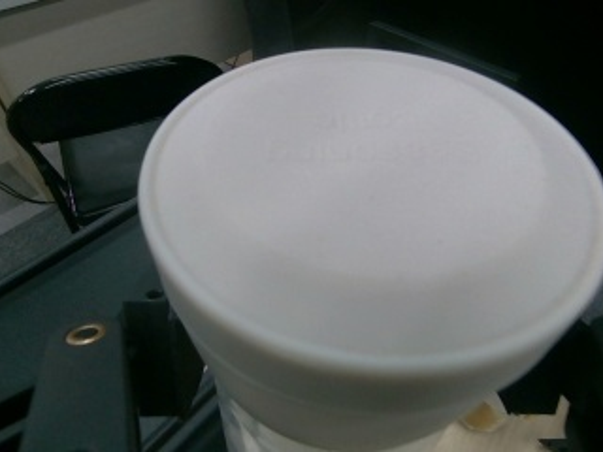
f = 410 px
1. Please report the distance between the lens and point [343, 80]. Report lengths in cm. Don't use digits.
eight centimetres
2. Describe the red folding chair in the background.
The folding chair in the background is black, not red.
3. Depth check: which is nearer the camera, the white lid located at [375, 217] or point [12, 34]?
the white lid located at [375, 217]
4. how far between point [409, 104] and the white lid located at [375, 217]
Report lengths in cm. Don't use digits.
three centimetres
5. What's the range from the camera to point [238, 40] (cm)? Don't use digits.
one hundred eighty-five centimetres
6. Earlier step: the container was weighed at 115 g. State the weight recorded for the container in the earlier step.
115 g
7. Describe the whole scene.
A smooth, round white lid-like top on a container dominates the view, close to the camera. Dark gripper parts show at the lower edges, one with a brass-coloured ring. Behind are a black folding chair, a dark surface and a pale wall.
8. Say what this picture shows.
A large round white object, like a lid or the base of a container, fills most of the view, with a black folding chair behind it.
